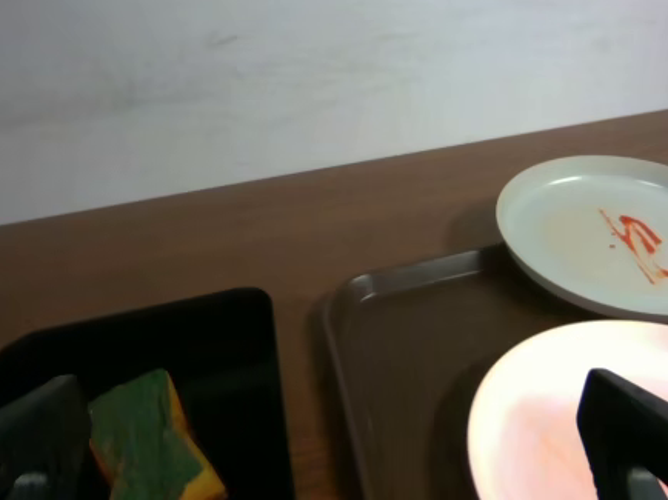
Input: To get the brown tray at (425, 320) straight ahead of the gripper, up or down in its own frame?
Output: Down
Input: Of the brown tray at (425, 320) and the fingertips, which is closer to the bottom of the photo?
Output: The fingertips
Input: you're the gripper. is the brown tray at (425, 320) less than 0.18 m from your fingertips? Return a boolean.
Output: False
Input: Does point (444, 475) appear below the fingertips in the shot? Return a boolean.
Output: True
